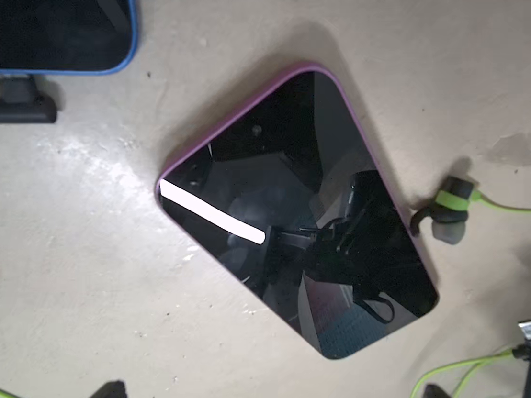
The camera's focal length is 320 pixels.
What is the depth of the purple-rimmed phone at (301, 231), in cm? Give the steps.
Actual size: about 7.6 cm
Edges: (244, 286), (378, 160)
Apparent size = sqrt((378 - 244)^2 + (286 - 160)^2) = 184 px
Distance from the camera = focal length * actual size / apparent size = 320 * 7.6 / 184 = 13.2 cm
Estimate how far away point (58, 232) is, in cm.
12.0
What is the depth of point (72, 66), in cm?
8.8
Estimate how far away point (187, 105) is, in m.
0.104
